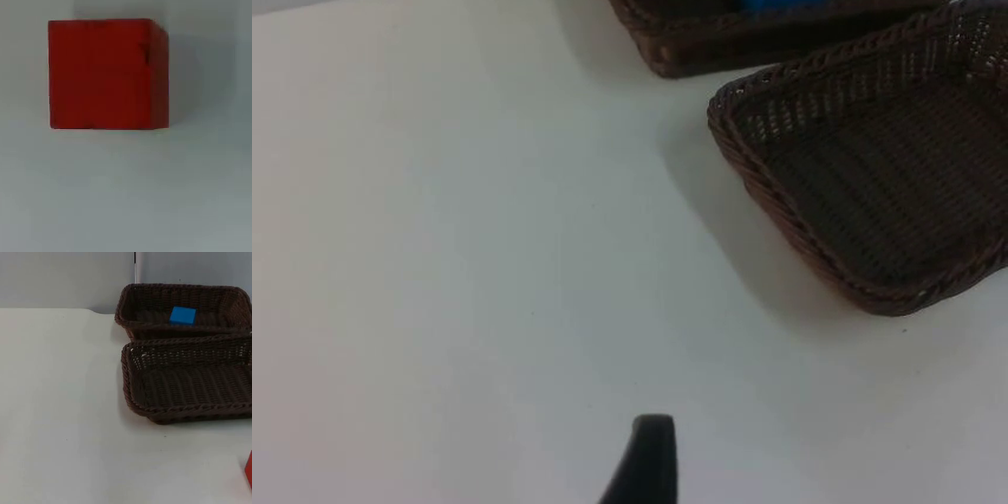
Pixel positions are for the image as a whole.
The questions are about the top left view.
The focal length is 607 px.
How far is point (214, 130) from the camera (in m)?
0.314
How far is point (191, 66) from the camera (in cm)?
31.5
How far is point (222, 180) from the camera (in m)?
0.314
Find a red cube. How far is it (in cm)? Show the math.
Position in the image: (108, 71)
Edge pixels: (108, 19), (109, 129)
Span in pixels = √((109 − 108)² + (129 − 19)²) = 110 px
True span ≈ 4.9 cm
Distance from the camera = focal length × true span ÷ span in pixels = 607 × 4.9 ÷ 110 = 27.0 cm
